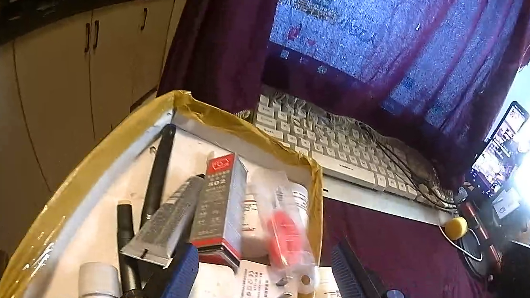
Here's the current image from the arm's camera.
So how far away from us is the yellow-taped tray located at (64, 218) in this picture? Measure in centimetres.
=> 12.7 centimetres
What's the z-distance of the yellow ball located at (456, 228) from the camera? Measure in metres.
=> 0.326 metres
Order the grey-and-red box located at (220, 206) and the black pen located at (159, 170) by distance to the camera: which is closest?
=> The grey-and-red box
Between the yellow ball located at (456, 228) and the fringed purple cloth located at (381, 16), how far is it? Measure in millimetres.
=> 366 millimetres
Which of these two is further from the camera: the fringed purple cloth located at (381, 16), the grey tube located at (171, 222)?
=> The fringed purple cloth
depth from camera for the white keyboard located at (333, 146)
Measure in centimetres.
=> 32.1 centimetres
